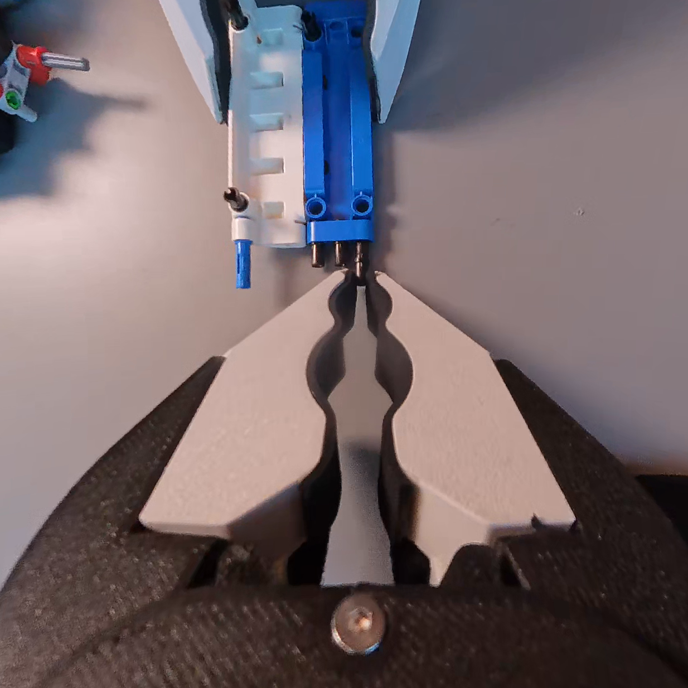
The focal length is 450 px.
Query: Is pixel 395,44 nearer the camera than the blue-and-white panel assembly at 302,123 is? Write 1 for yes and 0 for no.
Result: 1
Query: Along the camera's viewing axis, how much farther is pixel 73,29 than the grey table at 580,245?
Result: 1.0 inches farther.
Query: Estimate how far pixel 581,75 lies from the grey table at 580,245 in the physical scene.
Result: Approximately 2.4 inches.
